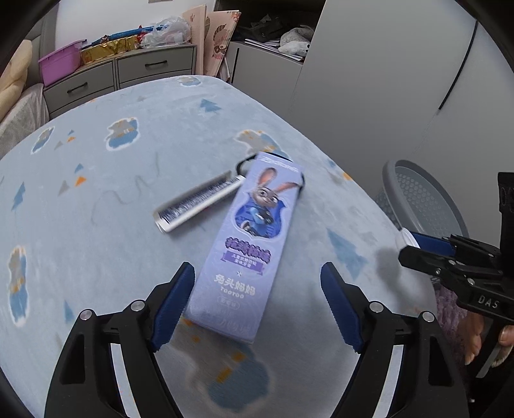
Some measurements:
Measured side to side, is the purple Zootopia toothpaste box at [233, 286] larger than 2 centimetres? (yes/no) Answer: Yes
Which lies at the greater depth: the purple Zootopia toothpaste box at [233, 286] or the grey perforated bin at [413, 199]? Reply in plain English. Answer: That's the grey perforated bin.
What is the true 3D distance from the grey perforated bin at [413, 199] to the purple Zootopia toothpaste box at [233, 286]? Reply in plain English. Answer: Looks like 46.9 centimetres.
